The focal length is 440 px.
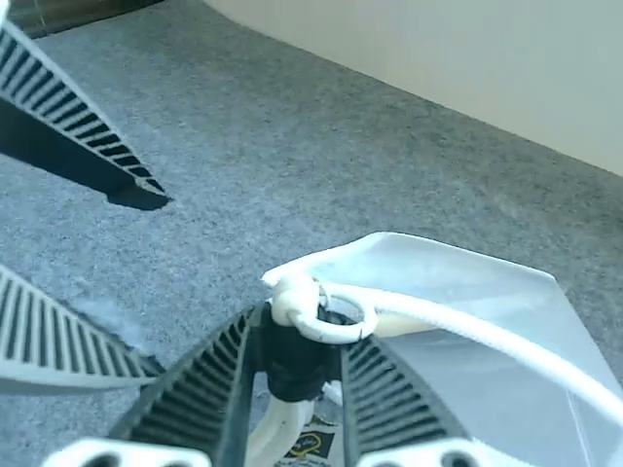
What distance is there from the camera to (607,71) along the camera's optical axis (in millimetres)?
374

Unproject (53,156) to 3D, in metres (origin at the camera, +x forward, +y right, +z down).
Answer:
(0.123, -0.075, -0.022)

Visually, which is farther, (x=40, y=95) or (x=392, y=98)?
(x=392, y=98)

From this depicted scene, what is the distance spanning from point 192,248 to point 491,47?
0.34m

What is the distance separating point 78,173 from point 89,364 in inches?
2.34

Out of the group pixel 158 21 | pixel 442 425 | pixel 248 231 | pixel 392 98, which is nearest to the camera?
pixel 442 425

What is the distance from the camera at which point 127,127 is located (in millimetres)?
429

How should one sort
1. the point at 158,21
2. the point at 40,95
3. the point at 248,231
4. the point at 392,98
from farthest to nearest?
the point at 158,21 → the point at 392,98 → the point at 248,231 → the point at 40,95

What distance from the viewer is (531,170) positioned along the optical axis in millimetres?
410

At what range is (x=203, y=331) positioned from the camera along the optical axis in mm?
277

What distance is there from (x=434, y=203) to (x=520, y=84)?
0.529ft

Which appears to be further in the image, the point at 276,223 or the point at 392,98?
the point at 392,98

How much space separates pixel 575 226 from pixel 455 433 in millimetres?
341

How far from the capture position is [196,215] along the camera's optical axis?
0.35 m

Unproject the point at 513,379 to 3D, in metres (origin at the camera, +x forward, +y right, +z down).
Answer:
(0.243, 0.105, 0.081)

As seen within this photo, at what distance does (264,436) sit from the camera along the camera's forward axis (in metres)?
0.12

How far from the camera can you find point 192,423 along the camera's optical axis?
3.12 inches

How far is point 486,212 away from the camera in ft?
1.21

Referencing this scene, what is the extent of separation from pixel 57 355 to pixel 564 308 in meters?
0.30

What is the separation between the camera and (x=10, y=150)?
0.12m

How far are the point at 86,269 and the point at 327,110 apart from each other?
0.28 meters

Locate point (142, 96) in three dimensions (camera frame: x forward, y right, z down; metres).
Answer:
(0.471, -0.192, -0.147)

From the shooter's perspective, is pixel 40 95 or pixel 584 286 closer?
pixel 40 95
